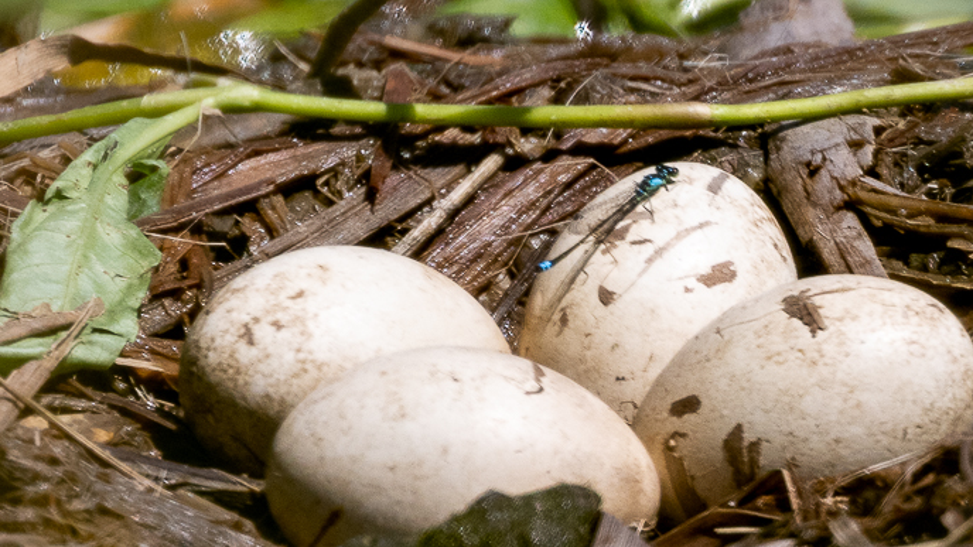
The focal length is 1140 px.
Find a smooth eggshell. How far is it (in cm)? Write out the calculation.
Position in the image: (444, 445)
Edges: (272, 460), (631, 431)
Size in pixels = √((631 − 272)² + (460 − 431)²) = 360 px
Physical size ≈ 3.8 cm
Distance = focal length × physical size / size in pixels = 1140 × 3.8 / 360 = 12.0 cm
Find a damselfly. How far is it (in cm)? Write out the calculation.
Position in the image: (608, 226)
Edges: (549, 303), (672, 166)
Size in pixels = √((672 − 549)² + (303 − 166)²) = 184 px
Physical size ≈ 2.3 cm
Distance = focal length × physical size / size in pixels = 1140 × 2.3 / 184 = 14.2 cm
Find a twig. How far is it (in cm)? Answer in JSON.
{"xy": [946, 211], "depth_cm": 15.3}
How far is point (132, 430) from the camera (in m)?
0.140
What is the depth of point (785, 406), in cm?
12.3
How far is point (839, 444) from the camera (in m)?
0.121
